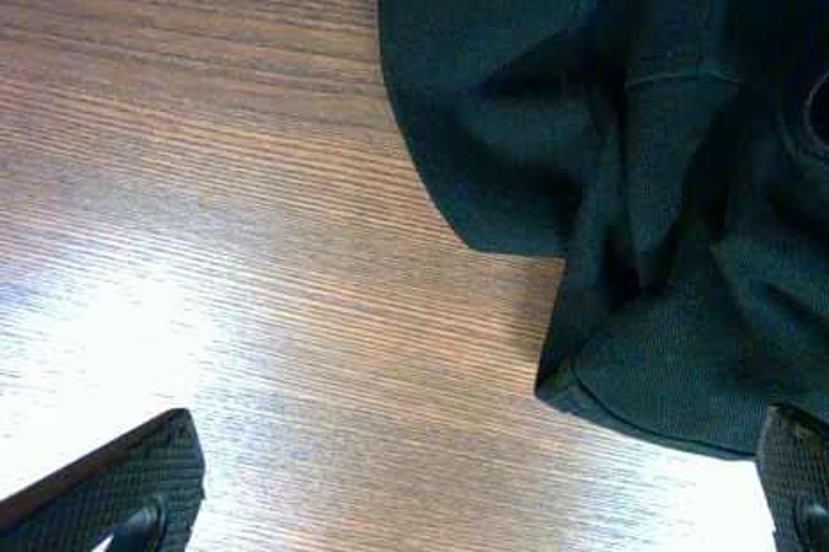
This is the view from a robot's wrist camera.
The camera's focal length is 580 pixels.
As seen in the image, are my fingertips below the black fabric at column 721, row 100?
Yes.

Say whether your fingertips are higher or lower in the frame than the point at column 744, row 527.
Higher.

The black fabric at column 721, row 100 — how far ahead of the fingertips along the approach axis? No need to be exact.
8 cm.

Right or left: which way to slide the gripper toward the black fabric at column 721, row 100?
Right.

